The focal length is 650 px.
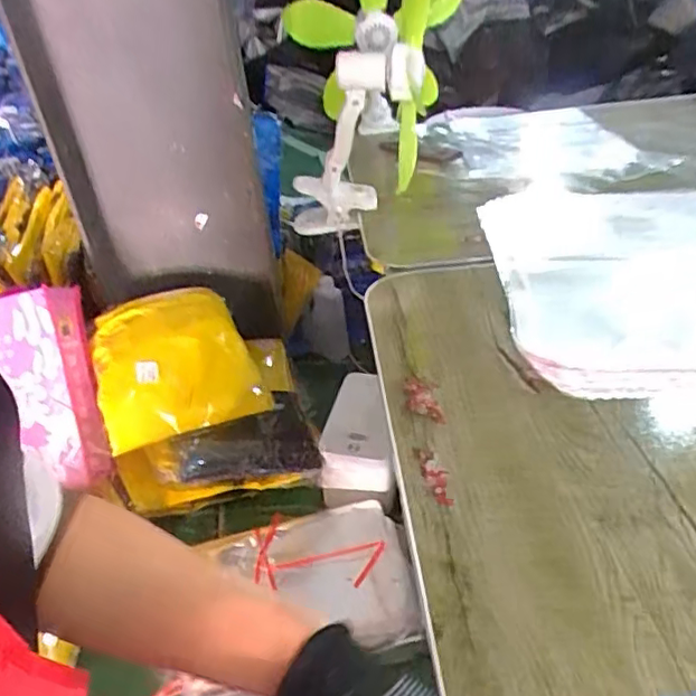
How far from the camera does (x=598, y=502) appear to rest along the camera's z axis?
519 mm

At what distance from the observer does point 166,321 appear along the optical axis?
3.288 ft

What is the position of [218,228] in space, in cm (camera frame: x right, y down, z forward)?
(-21.5, -19.8, 107.6)

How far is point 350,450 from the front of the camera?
1.024 metres

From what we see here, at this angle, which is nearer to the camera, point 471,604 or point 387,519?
point 471,604

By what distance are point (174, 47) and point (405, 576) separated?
79.7 centimetres

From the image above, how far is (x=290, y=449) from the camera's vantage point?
3.340 feet

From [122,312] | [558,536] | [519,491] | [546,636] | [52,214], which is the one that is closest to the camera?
[546,636]

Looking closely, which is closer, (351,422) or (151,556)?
(151,556)

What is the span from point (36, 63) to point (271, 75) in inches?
55.77

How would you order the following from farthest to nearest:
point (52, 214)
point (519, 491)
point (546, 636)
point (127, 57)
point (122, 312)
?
point (52, 214)
point (122, 312)
point (127, 57)
point (519, 491)
point (546, 636)

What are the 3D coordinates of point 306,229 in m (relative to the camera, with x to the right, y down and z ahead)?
(-0.065, -0.184, 1.011)

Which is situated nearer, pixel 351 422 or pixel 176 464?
pixel 176 464

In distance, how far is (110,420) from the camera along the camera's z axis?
3.076 ft

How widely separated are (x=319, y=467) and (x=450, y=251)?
0.388m

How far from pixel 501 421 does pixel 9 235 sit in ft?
3.271

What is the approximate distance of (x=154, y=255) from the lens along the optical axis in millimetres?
1108

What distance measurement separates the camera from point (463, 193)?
1.020 m

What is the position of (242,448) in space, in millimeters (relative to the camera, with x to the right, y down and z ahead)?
(-160, 152, 981)

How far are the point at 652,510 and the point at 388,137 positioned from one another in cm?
92.4

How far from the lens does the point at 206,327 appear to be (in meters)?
1.017

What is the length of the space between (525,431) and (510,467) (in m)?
0.044

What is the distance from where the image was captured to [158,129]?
0.969 metres
